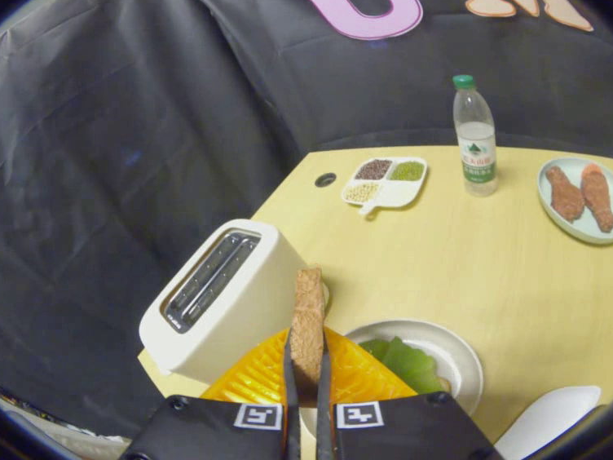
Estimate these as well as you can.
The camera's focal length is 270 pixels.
Q1. Which object lies further away from the lens, the spot at pixel column 324, row 47 or the spot at pixel column 174, row 116?
A1. the spot at pixel column 174, row 116

Q2. Give the depth of the spot at pixel column 157, row 139 relative to the camera. [cm]
A2. 62.9 centimetres

Q3. Work out how far the spot at pixel column 447, row 192 is from the camera's viewpoint. [cm]
A3. 42.1 centimetres

Q4. Guess how far the spot at pixel column 500, row 305 is from the lens. [cm]
A4. 24.8 centimetres

